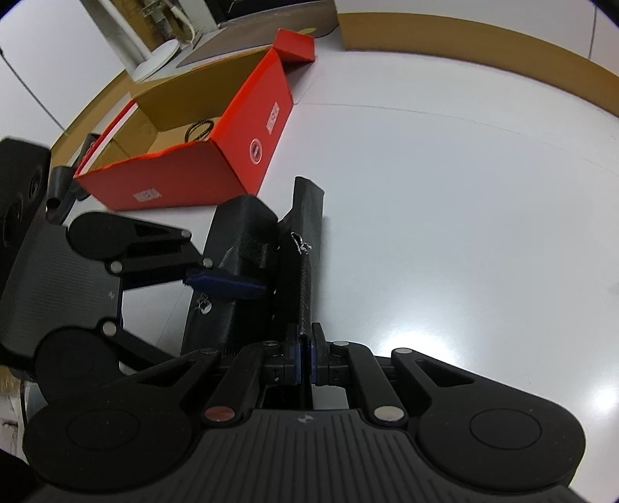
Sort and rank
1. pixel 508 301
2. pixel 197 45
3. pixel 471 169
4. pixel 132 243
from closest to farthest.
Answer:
pixel 132 243, pixel 508 301, pixel 471 169, pixel 197 45

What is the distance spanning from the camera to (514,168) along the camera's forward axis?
0.25 meters

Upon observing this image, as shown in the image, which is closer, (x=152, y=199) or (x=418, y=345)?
(x=418, y=345)

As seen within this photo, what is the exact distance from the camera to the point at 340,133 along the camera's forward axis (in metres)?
0.34

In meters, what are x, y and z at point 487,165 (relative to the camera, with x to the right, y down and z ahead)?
(0.208, -0.110, 0.265)

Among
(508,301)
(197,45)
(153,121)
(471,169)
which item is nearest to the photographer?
(508,301)

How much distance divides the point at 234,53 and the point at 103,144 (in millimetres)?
479

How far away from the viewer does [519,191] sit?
0.788 ft

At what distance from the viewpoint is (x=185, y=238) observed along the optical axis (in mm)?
166

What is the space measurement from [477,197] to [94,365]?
0.33 metres

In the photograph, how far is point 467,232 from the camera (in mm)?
240

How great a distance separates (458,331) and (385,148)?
221 millimetres

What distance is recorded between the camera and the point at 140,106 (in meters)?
0.44

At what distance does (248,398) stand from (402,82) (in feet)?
1.54

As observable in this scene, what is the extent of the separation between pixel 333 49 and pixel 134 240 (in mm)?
577

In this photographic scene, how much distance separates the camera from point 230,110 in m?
0.26

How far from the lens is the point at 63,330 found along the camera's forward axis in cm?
8.9

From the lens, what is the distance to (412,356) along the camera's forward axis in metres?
0.08

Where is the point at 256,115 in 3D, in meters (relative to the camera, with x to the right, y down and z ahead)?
(-0.057, -0.172, 0.303)

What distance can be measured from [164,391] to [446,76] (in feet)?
1.72

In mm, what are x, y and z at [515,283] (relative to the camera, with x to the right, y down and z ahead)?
(187, 19, 205)

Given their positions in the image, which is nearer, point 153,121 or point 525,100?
point 525,100

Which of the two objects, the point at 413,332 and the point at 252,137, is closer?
the point at 413,332
